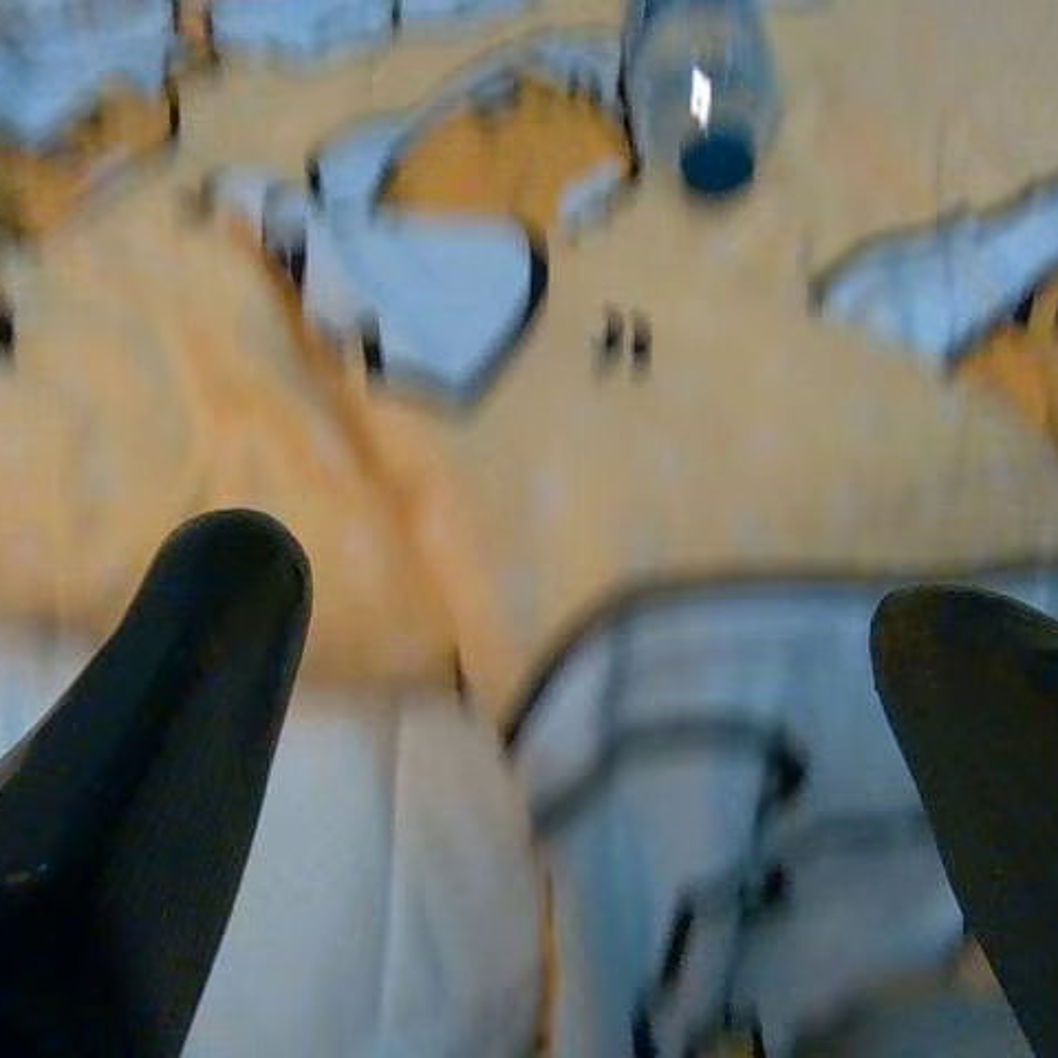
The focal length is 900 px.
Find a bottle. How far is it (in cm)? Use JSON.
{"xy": [702, 87], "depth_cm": 38.5}
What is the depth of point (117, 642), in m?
0.08
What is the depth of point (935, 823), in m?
0.09
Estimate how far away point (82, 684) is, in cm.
7.2
